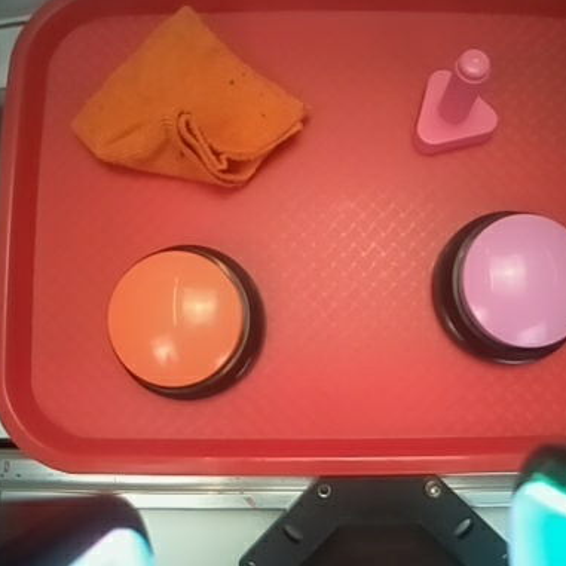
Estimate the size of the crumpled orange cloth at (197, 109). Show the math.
Actual size ≈ 8.8 cm
Opposite edges: (146, 171), (241, 59)
Size in the image = √((241 - 146)² + (171 - 59)²) = 147 px
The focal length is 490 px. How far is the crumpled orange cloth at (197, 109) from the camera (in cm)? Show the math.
Distance from the camera = focal length × actual size / size in the image = 490 × 8.8 / 147 = 29.3 cm
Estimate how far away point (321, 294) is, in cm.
28.9
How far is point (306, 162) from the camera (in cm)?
29.3
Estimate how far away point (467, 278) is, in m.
0.255
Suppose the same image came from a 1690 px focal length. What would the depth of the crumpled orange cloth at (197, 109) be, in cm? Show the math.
Distance from the camera = focal length × actual size / size in the image = 1690 × 8.8 / 147 = 101.2 cm
